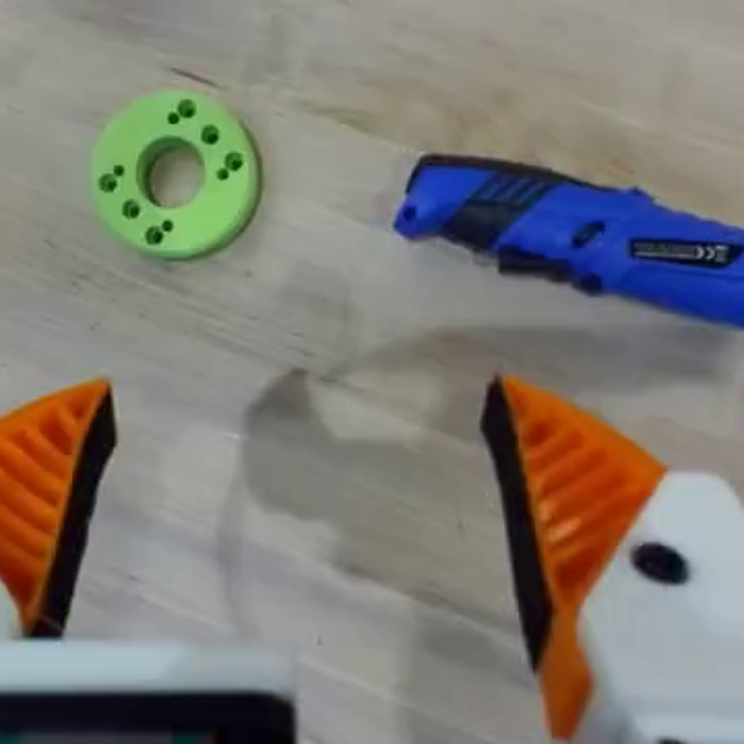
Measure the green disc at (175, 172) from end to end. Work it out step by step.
Real size ≈ 8.8 cm
Endpoints: (175, 91), (175, 259)
Size in pixels = 259 − 91 = 168 px
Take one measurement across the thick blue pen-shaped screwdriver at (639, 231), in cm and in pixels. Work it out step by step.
Real size ≈ 4.8 cm
Endpoints: (625, 297), (648, 196)
Size in pixels = √((648 − 625)² + (297 − 196)²) = 104 px
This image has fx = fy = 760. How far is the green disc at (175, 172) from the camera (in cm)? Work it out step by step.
Distance = focal length × real size ÷ size in pixels = 760 × 8.8 ÷ 168 = 39.8 cm
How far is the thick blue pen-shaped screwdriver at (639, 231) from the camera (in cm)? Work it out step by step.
Distance = focal length × real size ÷ size in pixels = 760 × 4.8 ÷ 104 = 35.1 cm
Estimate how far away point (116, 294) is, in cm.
42.3
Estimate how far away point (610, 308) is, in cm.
39.3
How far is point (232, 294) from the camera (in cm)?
41.6
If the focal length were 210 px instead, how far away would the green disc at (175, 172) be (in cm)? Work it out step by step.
Distance = focal length × real size ÷ size in pixels = 210 × 8.8 ÷ 168 = 11.0 cm
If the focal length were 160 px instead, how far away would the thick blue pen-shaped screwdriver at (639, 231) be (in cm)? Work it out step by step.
Distance = focal length × real size ÷ size in pixels = 160 × 4.8 ÷ 104 = 7.4 cm
